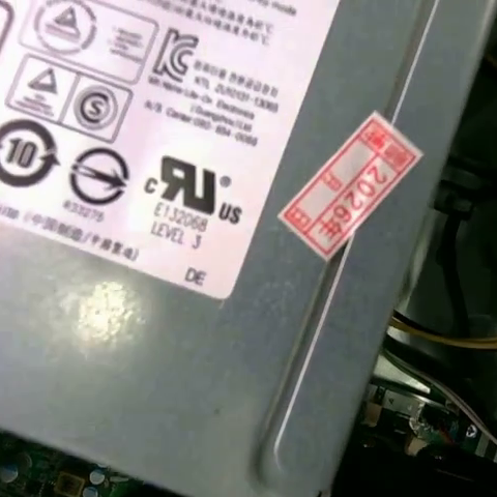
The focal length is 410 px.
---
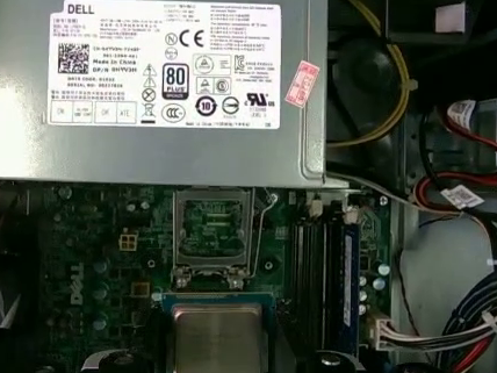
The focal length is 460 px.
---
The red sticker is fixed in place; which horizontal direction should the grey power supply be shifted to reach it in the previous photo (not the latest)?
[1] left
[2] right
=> 2
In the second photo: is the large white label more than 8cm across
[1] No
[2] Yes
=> 1
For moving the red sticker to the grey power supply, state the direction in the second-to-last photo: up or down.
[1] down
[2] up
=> 1
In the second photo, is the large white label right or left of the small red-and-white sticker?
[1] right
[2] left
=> 2
